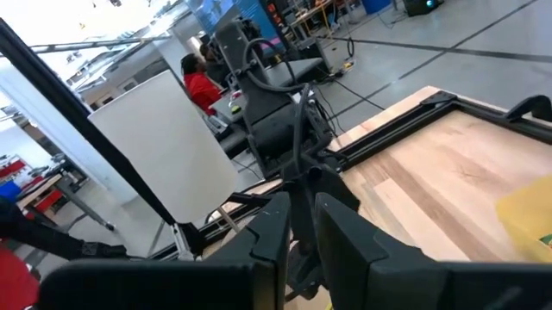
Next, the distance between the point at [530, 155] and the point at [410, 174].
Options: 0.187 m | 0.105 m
0.187 m
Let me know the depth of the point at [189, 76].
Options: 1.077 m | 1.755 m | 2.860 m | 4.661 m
2.860 m
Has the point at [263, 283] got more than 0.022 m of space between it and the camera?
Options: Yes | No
Yes
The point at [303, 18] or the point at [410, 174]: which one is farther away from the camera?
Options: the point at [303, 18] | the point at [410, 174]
the point at [303, 18]
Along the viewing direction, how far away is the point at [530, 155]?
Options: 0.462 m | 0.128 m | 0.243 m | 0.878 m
0.462 m
